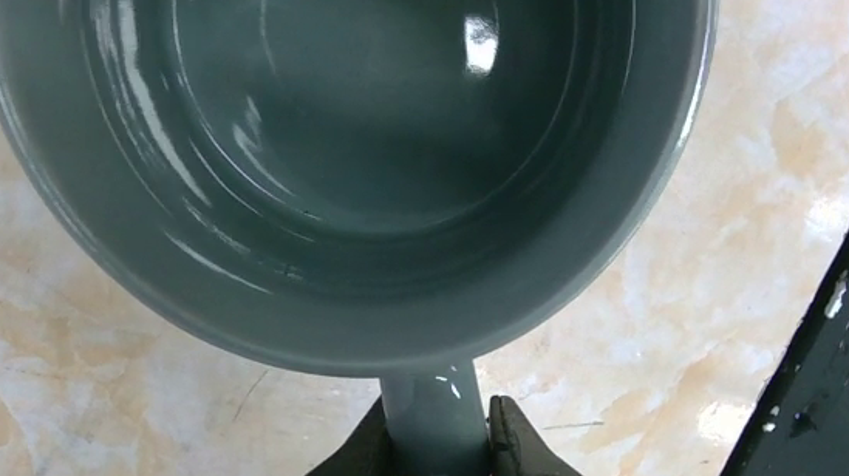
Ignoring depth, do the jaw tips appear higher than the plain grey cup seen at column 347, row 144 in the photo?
no
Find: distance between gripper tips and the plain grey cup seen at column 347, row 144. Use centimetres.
6 cm
